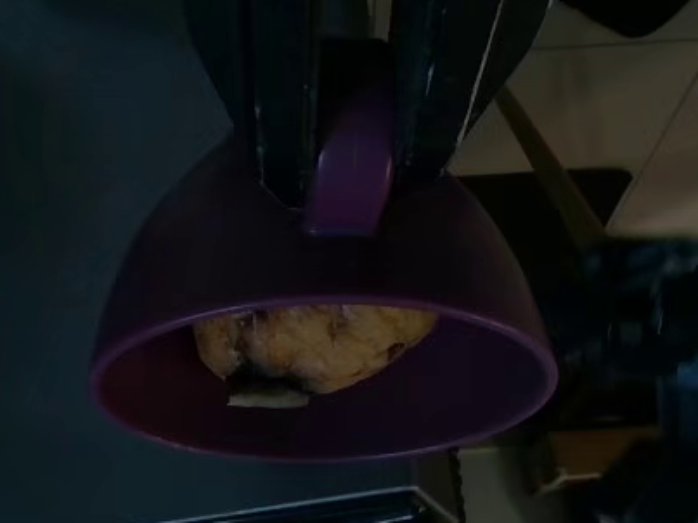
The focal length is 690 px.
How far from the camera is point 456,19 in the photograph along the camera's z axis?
7.2 cm

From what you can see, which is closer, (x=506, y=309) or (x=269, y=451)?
(x=506, y=309)

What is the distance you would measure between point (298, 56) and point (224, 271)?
34mm

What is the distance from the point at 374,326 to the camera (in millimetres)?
147

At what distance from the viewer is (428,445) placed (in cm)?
16.7

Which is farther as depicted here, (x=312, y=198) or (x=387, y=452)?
(x=387, y=452)

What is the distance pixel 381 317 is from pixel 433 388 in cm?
3.7

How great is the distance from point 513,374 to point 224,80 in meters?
0.10

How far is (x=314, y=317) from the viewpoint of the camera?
146 mm

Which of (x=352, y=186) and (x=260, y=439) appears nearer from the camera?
(x=352, y=186)

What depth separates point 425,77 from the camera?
77 millimetres

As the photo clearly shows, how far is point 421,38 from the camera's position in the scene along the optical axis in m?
0.07

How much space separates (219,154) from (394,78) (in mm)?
51

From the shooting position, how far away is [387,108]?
0.284 ft

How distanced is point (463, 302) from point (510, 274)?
2.0cm

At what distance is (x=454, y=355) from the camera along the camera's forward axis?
171mm

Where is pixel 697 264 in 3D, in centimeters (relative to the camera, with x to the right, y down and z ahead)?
(14.9, 0.1, 30.6)

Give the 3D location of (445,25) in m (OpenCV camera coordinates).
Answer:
(0.010, -0.025, 0.073)

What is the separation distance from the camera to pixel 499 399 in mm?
157

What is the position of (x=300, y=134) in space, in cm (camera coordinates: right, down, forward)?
(-0.6, -1.5, 8.2)
